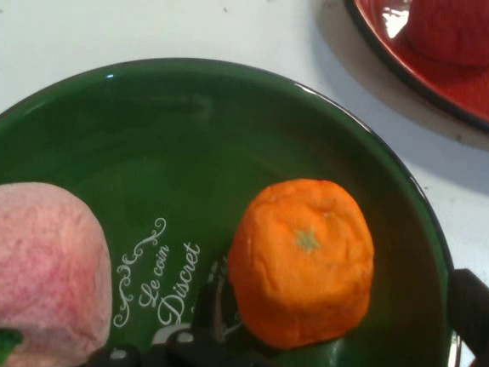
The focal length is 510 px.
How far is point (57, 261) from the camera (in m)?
0.18
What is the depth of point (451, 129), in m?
0.28
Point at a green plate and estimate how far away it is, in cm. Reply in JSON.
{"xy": [166, 144], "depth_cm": 25.7}
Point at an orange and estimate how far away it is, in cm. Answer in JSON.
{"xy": [300, 255], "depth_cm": 19.0}
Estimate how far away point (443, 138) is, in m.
0.28
